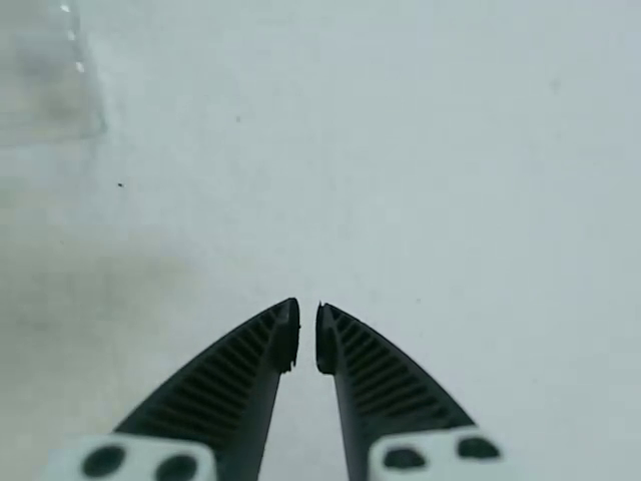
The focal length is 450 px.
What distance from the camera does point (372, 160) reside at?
0.662 ft

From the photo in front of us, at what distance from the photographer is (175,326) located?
0.172m

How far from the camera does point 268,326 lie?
119mm

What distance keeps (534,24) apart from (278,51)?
14.4 centimetres

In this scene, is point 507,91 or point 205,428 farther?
point 507,91

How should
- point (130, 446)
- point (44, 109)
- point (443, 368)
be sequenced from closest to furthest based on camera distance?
point (130, 446) → point (44, 109) → point (443, 368)

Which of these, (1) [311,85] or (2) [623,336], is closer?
(1) [311,85]

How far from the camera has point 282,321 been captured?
12.0 centimetres

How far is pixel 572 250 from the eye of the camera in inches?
9.75

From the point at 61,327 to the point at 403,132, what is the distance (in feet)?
0.518

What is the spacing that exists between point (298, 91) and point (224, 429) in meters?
0.142

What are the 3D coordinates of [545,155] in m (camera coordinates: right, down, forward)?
(0.116, -0.045, 0.241)

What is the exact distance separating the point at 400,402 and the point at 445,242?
0.451ft

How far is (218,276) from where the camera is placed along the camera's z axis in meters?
0.178

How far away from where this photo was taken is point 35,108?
6.04 inches

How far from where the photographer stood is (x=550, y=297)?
242 mm

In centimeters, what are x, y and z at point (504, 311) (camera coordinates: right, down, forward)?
(9.0, 3.6, 23.0)

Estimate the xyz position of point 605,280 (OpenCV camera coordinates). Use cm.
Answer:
(15.7, 2.2, 25.7)

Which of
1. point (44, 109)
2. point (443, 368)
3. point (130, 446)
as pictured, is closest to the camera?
point (130, 446)

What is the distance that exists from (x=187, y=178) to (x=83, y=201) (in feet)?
0.119

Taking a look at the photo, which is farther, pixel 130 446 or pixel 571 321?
pixel 571 321

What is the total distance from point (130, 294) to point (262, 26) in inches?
4.60

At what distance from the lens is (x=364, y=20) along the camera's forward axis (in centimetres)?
19.8
